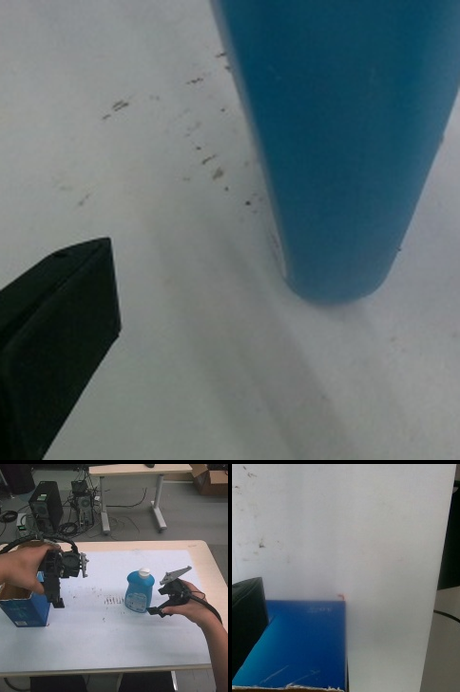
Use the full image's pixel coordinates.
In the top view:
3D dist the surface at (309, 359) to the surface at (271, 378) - 0.017 m
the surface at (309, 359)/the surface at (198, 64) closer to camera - the surface at (309, 359)
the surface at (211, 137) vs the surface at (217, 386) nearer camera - the surface at (217, 386)
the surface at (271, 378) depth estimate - 0.162 m
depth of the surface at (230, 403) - 0.162 m
